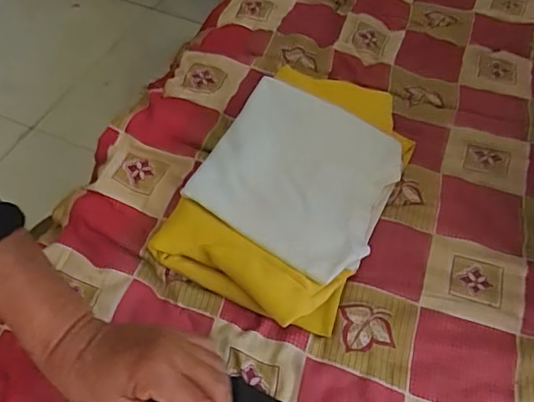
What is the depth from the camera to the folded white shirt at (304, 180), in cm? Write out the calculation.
Edges: (213, 147), (370, 250)
Physical size parallel to the image plane ≈ 21.9 cm
Size in the image = √((370 - 213)² + (250 - 147)²) = 188 px
Focal length ≈ 530 px
Distance = focal length · physical size / size in the image = 530 · 21.9 / 188 = 61.7 cm
